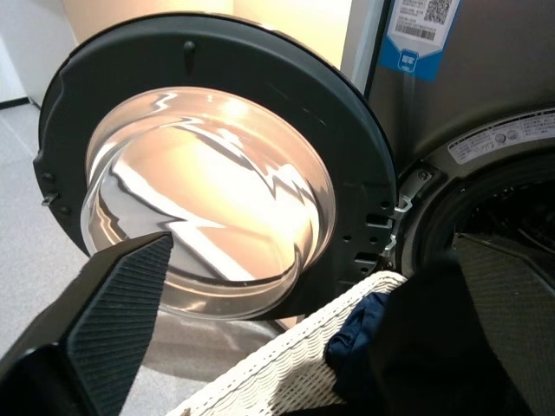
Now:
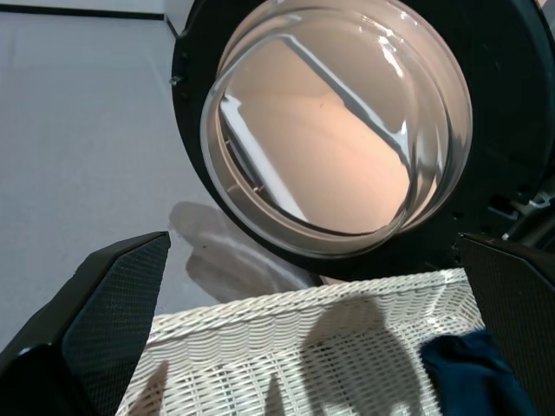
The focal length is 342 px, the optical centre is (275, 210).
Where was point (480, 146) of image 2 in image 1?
[339, 182]
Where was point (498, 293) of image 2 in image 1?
on the gripper
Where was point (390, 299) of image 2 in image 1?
[316, 335]
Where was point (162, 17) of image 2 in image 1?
[27, 100]
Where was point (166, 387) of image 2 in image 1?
out of view
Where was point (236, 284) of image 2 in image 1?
[189, 352]
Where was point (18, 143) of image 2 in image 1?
out of view
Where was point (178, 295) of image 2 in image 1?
[133, 389]
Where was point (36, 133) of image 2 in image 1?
out of view
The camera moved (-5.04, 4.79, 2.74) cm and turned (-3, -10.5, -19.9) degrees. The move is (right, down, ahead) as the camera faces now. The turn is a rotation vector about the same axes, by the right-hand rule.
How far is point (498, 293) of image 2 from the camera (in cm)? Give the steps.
In image 1: it moves with the camera, so can't triangulate
Depth ~ 8.6 cm
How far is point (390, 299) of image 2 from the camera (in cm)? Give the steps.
In image 1: (316, 335)
Lens distortion: small
Corrected for the turn = (316, 335) rotated by (3, 10.5, 19.9) degrees = (336, 336)
Disparity in x = 336 - 390 = -54 px
Pixels from centre = 336 - 275 = 61 px
Depth = (focal length * move right - pixels from centre * move ahead) / disparity = (342 * (-5.04) - 61 * 2.74) / (-54) = (-1723.68 - 167.14) / (-54) = -1890.82 / (-54) = 35.0 cm
